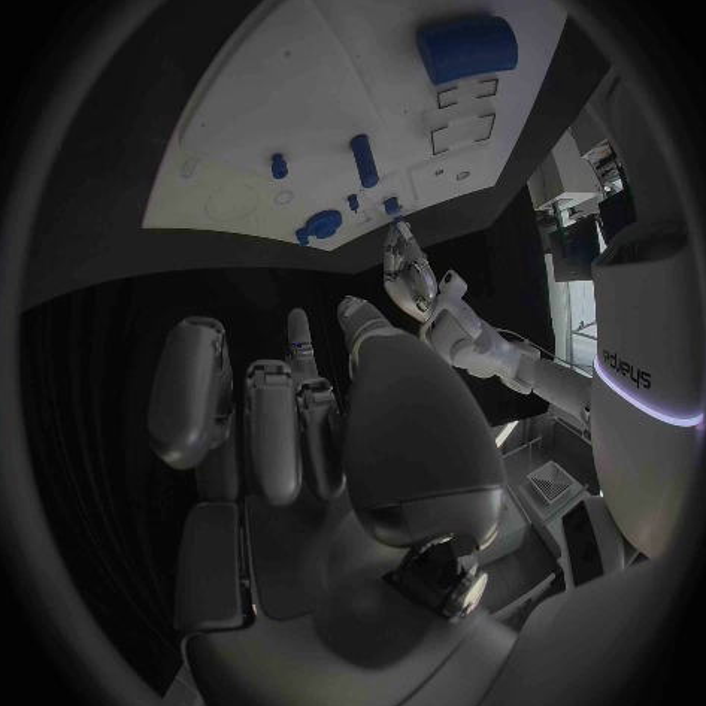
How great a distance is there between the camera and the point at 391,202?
0.913 ft

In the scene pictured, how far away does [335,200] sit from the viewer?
257 millimetres

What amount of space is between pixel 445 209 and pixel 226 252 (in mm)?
461

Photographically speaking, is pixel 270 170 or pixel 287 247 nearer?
pixel 270 170

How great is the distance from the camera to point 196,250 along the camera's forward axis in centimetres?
22.8

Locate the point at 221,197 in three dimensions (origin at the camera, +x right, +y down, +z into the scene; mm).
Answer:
(-137, -132, 159)

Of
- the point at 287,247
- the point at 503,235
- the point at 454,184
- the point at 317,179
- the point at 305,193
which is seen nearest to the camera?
the point at 317,179

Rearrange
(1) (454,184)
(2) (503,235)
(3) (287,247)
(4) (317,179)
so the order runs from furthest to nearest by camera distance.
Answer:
(2) (503,235) > (3) (287,247) > (1) (454,184) > (4) (317,179)

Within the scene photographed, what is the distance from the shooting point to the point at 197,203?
147mm

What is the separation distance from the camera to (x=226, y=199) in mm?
165

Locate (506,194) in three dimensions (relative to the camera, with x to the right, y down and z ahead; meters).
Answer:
(0.357, -0.291, 0.329)

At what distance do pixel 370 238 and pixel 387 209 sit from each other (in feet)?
0.645

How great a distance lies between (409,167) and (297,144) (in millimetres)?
162

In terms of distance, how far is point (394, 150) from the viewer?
0.585 feet

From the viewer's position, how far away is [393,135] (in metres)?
0.155

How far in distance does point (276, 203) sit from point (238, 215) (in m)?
0.051

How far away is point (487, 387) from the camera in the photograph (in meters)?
1.145

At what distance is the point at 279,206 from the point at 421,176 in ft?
0.650

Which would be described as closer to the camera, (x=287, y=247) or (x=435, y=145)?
(x=435, y=145)

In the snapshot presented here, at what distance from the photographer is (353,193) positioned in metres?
0.253

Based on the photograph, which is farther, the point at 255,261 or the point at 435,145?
the point at 255,261

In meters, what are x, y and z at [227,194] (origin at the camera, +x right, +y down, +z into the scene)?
(-0.130, -0.133, 0.160)

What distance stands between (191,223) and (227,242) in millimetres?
89
